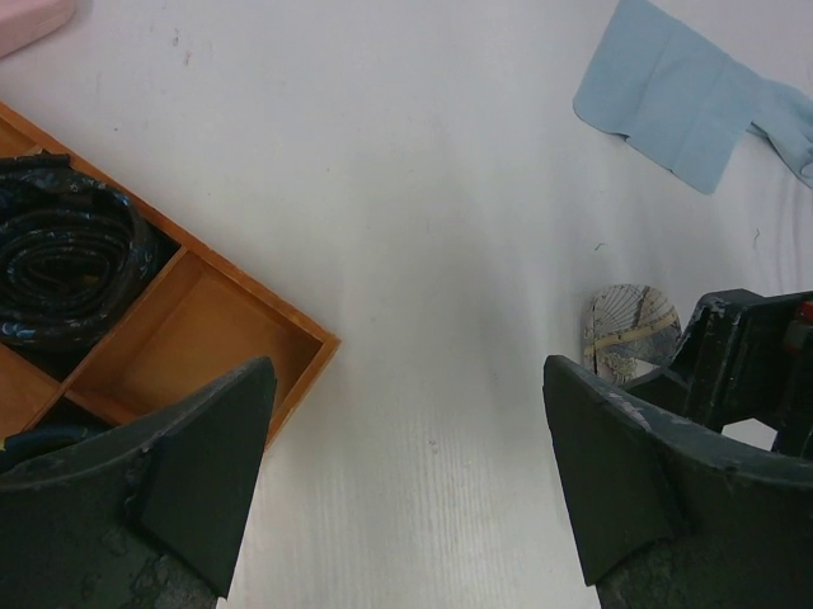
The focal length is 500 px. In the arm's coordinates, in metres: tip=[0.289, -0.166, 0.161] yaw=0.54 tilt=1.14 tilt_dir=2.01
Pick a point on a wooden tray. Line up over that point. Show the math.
Wooden tray: at (205, 317)
Spot straight below the gripper: (357, 398)
Offset right in the image ≈ -0.086 m
Offset up in the image ≈ 0.045 m
Image right, in the arm's axes = (cos(yaw), sin(yaw)) = (cos(0.54), sin(0.54)) = (0.858, 0.514)
Image up, in the arm's axes = (-sin(yaw), cos(yaw)) = (-0.514, 0.858)
Move = offset right * image right + offset up * image up = -0.086 * (0.858, 0.514) + 0.045 * (-0.514, 0.858) = (-0.097, -0.006) m
Target = tip + move = (0.289, -0.166) + (-0.097, -0.006) = (0.192, -0.172) m
Distance to move = sqrt((-0.097)^2 + (-0.006)^2) = 0.097 m
Lined up to begin with (within 0.02 m)? 0.097 >= 0.02, so no
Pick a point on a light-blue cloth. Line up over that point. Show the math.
Light-blue cloth: at (658, 88)
Spot straight below the gripper: (357, 398)
Offset right in the image ≈ 0.230 m
Offset up in the image ≈ 0.239 m
Image right, in the arm's axes = (cos(yaw), sin(yaw)) = (cos(0.54), sin(0.54)) = (0.858, 0.514)
Image up, in the arm's axes = (-sin(yaw), cos(yaw)) = (-0.514, 0.858)
Move = offset right * image right + offset up * image up = 0.230 * (0.858, 0.514) + 0.239 * (-0.514, 0.858) = (0.074, 0.323) m
Target = tip + move = (0.289, -0.166) + (0.074, 0.323) = (0.363, 0.157) m
Distance to move = sqrt(0.074^2 + 0.323^2) = 0.331 m
Lined up to begin with (within 0.02 m)? 0.331 >= 0.02, so no
